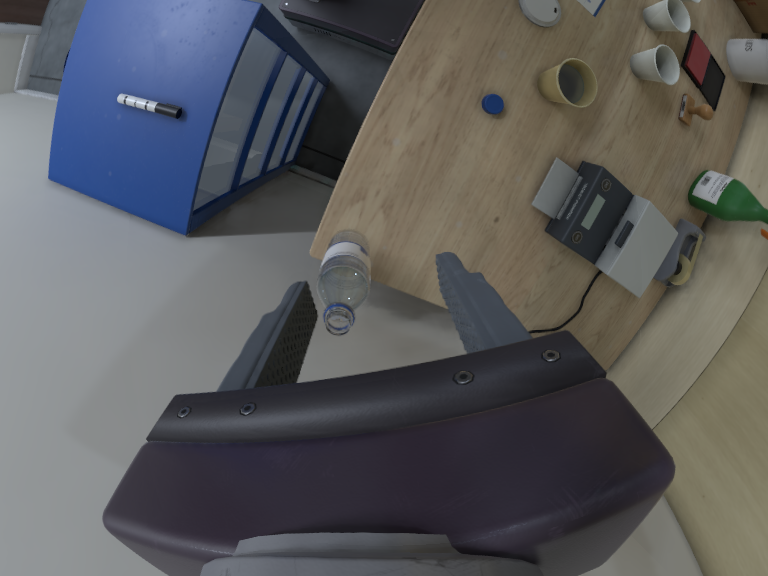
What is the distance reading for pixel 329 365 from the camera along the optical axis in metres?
0.393

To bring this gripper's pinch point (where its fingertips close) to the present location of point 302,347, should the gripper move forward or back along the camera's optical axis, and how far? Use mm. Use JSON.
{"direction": "back", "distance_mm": 33}

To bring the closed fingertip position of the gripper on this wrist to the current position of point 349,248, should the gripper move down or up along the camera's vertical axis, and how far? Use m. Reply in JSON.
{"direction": "up", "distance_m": 0.049}

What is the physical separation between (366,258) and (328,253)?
4.9 cm

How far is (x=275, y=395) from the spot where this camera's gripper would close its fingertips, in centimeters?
11.7

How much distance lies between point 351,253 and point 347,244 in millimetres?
29

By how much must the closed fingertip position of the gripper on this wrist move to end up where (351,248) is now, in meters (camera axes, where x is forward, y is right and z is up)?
(0.226, -0.036, 0.049)

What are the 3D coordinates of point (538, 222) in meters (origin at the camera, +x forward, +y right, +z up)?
(0.494, 0.255, 0.108)

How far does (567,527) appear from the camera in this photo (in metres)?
0.032

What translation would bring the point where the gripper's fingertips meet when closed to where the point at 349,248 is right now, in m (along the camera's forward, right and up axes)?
(0.224, -0.038, 0.049)

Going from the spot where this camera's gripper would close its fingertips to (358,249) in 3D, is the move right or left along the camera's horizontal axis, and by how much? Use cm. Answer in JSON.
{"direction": "left", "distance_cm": 2.7}

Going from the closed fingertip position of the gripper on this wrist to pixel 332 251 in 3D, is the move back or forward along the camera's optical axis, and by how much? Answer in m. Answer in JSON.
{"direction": "forward", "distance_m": 0.224}

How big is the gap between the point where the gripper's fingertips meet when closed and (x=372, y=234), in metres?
0.320

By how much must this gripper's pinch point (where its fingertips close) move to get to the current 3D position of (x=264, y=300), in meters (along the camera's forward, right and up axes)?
(0.258, -0.164, -0.019)

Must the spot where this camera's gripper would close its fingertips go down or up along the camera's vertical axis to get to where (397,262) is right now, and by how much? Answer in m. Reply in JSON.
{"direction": "up", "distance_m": 0.040}

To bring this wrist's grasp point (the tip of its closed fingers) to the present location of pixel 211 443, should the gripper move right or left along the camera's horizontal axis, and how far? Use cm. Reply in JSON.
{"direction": "left", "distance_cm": 3.3}

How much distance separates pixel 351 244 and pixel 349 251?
0.084 feet

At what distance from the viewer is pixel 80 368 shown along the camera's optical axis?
209 mm

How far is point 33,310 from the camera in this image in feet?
0.693

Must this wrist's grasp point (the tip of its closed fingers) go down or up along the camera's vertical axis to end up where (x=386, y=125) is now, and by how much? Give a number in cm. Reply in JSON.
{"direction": "up", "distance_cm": 22.6}
